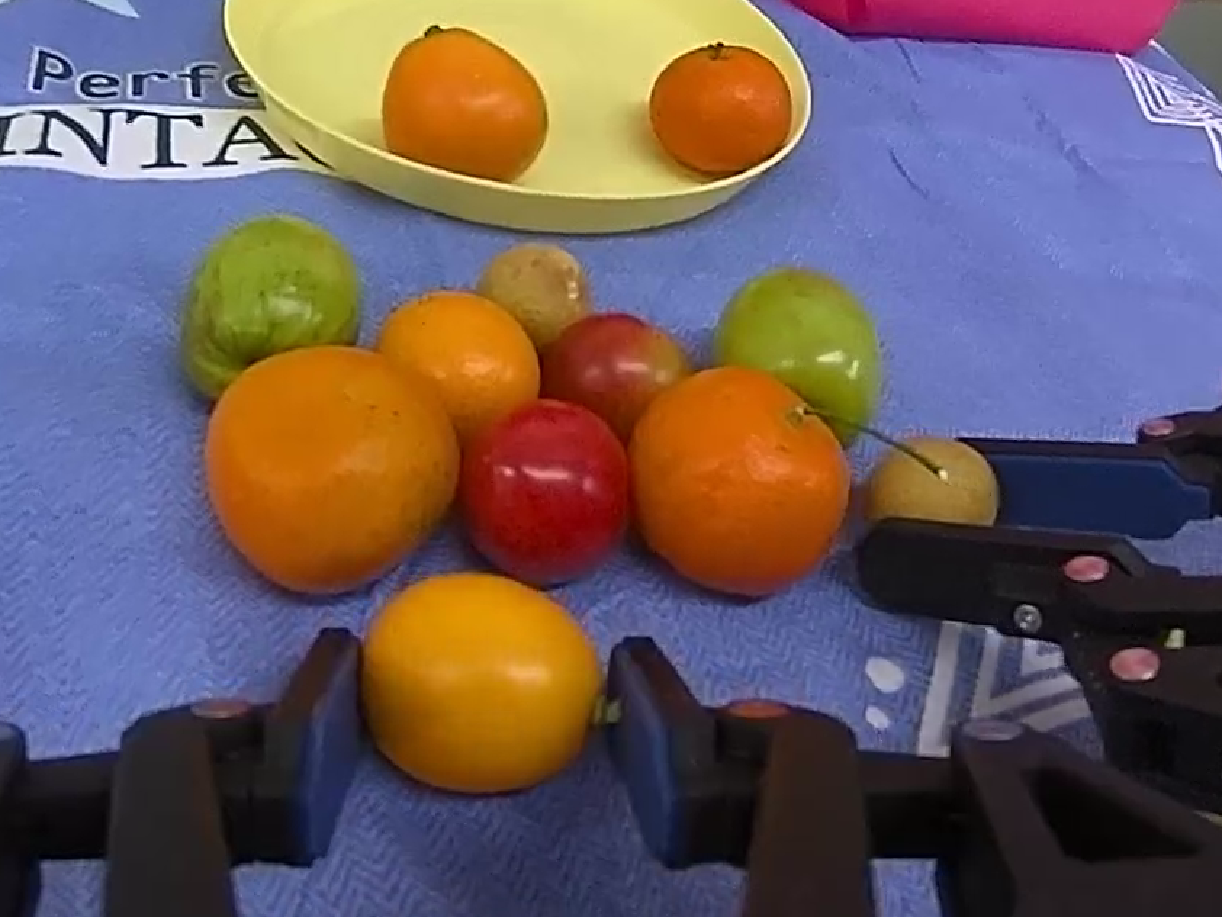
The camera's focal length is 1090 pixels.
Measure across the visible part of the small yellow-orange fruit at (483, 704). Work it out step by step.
True span ≈ 3.2 cm
Edge pixels: (483, 572), (483, 795)
Span in the image = 795 − 572 = 223 px
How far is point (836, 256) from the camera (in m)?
0.291
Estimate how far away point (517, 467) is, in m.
0.180
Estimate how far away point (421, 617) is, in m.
0.146
